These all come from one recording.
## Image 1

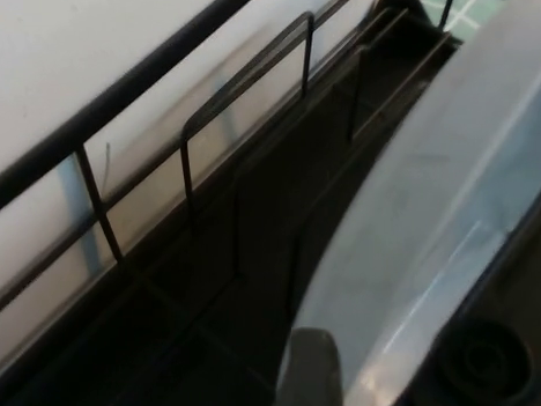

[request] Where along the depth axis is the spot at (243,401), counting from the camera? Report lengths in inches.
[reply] 12.4 in
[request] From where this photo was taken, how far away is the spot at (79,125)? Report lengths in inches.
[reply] 9.8 in
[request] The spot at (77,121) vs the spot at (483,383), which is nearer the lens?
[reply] the spot at (77,121)
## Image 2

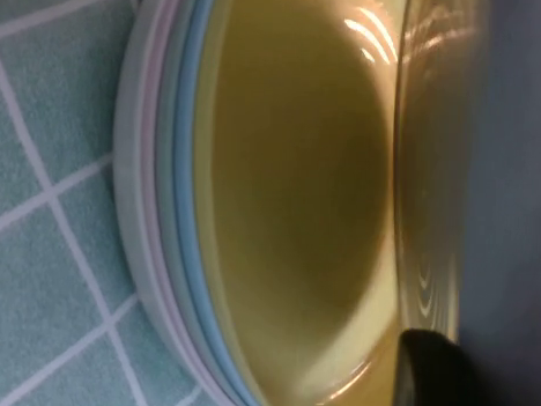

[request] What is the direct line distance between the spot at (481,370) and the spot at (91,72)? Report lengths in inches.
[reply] 5.1 in
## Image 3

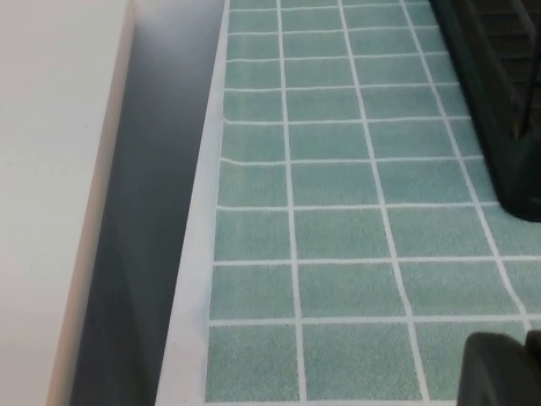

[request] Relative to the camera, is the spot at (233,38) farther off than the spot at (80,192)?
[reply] yes
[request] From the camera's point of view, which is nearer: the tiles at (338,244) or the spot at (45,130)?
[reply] the tiles at (338,244)
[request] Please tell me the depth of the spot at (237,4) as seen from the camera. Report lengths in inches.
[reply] 24.2 in
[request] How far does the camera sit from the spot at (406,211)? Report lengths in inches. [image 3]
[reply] 15.5 in
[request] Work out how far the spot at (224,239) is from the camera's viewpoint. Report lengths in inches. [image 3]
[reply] 14.8 in
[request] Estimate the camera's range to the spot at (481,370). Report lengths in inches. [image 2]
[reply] 3.8 in
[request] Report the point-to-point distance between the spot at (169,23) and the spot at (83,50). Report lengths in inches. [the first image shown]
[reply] 1.6 in
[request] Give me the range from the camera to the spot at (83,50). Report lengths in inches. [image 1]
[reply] 8.9 in
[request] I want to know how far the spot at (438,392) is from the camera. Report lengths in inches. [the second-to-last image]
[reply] 3.6 in
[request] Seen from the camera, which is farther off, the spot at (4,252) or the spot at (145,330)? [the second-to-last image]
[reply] the spot at (145,330)
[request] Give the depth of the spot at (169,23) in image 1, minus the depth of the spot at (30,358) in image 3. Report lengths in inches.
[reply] -2.8 in
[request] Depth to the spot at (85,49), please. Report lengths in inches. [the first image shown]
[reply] 8.9 in
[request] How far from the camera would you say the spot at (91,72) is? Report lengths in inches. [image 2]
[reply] 7.3 in
